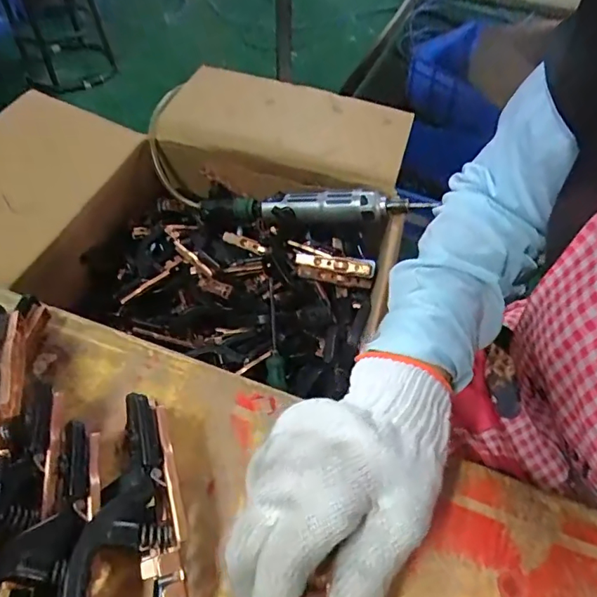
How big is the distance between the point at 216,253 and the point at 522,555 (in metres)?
0.487

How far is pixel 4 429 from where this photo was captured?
9.63 inches

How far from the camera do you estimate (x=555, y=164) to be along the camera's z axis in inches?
10.96

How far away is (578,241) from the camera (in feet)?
0.835

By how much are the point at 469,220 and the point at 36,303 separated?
0.984 feet

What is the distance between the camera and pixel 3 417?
25.7 centimetres

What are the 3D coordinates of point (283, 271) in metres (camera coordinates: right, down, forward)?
(-0.020, -0.036, 0.647)

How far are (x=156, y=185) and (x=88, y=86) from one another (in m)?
1.786

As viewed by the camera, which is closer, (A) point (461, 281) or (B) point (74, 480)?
(B) point (74, 480)

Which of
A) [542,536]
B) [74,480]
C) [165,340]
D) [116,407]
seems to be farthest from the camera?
[165,340]

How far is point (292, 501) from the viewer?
207 mm

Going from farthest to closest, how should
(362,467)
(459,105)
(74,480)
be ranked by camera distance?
(459,105), (74,480), (362,467)

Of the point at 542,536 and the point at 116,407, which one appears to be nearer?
the point at 542,536

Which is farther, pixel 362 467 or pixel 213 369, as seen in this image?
pixel 213 369

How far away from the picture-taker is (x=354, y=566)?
0.205 meters

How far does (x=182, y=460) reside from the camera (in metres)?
0.289

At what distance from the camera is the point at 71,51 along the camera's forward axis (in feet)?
7.124

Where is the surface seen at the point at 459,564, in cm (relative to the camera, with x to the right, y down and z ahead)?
(8.7, 14.4, 26.3)

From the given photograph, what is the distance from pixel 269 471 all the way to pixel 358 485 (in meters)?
0.045

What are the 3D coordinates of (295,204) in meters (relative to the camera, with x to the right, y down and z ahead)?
(-0.004, -0.115, 0.598)

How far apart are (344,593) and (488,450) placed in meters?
0.203

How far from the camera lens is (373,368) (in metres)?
0.277

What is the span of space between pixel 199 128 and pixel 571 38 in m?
0.491
